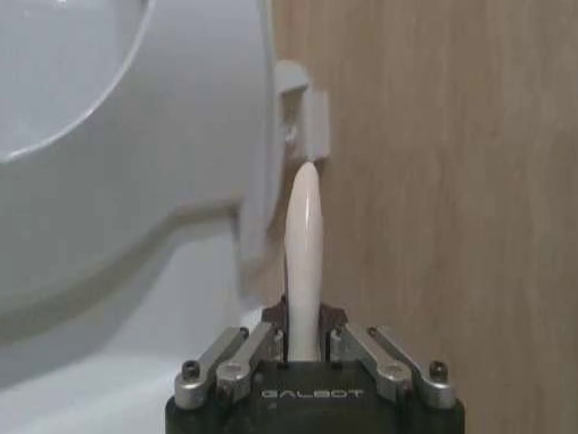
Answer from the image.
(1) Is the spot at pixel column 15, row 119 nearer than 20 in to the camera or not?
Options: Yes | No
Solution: Yes
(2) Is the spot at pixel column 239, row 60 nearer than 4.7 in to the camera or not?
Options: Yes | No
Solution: No
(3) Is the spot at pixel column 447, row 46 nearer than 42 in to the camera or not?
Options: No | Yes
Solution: Yes
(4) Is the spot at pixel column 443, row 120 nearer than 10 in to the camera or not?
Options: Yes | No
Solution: No
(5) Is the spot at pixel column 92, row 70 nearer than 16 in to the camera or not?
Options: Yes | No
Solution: Yes
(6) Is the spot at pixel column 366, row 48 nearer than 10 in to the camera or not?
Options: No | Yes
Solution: No
